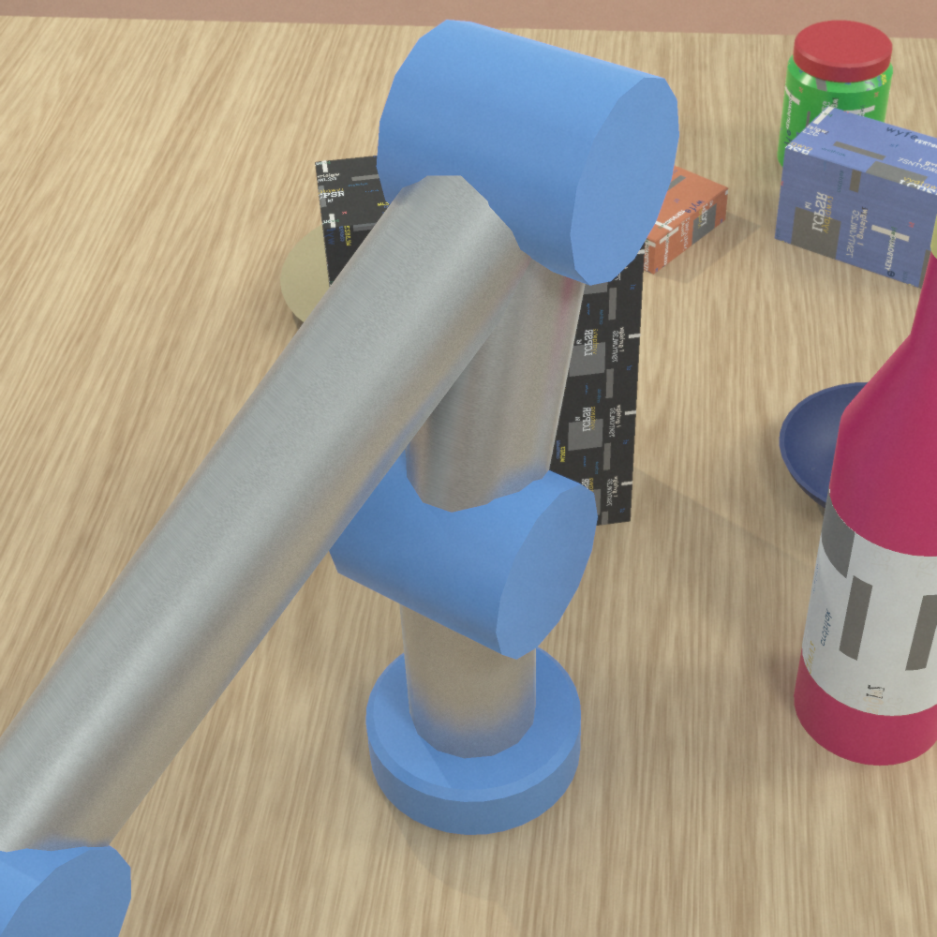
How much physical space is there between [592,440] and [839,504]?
0.643 ft

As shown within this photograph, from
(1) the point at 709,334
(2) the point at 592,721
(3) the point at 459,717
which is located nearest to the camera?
(3) the point at 459,717

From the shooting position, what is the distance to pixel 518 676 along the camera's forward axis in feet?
2.368

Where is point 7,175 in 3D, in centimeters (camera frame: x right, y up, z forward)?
(-35.7, 22.7, 121.2)

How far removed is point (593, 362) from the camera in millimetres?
825

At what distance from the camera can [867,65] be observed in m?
1.093

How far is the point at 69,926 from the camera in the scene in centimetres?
62.8

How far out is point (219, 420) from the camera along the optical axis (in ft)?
3.249

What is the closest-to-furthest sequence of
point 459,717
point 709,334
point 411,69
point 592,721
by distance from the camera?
point 411,69 → point 459,717 → point 592,721 → point 709,334

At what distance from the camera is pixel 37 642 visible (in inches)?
33.79

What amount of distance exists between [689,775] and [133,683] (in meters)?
0.305

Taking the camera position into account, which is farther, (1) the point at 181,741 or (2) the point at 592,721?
(2) the point at 592,721

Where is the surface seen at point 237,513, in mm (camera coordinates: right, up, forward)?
(-88, -17, 596)

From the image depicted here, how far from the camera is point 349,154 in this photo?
1218 mm

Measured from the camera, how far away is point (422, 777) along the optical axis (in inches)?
29.18

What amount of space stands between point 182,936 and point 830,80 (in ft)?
2.395

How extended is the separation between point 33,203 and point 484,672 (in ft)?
2.136

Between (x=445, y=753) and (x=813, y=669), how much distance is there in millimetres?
185

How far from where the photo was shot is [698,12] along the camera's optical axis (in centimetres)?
269.4

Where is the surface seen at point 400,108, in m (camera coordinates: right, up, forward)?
(-0.026, 0.136, 0.590)

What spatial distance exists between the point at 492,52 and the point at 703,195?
545mm

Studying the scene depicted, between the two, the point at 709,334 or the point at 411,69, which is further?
the point at 709,334
